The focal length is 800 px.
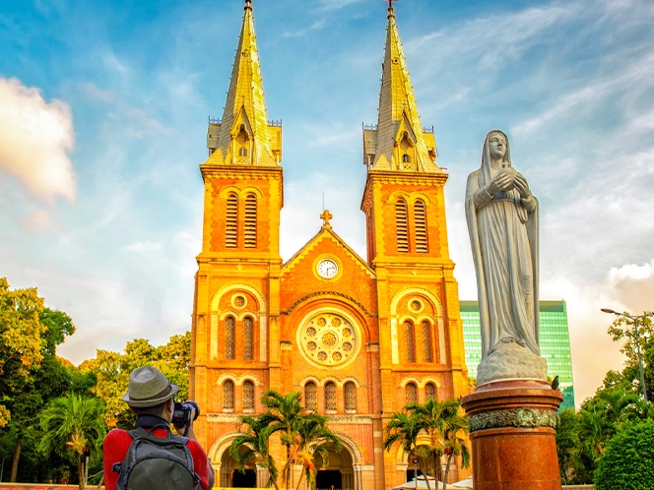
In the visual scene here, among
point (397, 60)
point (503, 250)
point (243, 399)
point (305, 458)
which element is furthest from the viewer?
point (397, 60)

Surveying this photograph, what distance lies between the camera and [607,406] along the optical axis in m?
24.5

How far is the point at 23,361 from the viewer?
114ft

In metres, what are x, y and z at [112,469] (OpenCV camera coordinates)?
(-0.97, 1.02, 3.67)

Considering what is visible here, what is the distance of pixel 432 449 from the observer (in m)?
28.9

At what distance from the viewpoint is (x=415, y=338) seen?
128ft

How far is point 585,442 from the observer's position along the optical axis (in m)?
24.8

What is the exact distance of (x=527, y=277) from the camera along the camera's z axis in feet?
26.6

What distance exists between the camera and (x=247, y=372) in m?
37.1

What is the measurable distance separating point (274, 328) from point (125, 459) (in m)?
34.2

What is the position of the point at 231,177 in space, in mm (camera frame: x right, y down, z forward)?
(-4858, -3455, 41123)

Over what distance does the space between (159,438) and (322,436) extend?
2658 cm

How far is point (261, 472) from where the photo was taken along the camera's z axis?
3517 centimetres

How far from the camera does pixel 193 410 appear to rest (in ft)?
13.2

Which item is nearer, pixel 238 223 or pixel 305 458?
pixel 305 458

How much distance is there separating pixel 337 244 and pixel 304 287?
291cm

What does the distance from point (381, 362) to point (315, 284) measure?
5.17 m

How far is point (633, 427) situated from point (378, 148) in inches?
1251

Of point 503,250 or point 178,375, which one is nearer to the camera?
point 503,250

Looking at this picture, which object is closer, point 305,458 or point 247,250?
point 305,458

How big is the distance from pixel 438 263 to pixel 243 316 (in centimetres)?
1011

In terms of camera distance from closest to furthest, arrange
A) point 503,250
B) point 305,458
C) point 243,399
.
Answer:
point 503,250 → point 305,458 → point 243,399

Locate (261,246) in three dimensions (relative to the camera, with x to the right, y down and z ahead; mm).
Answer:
(-3237, 73, 39716)
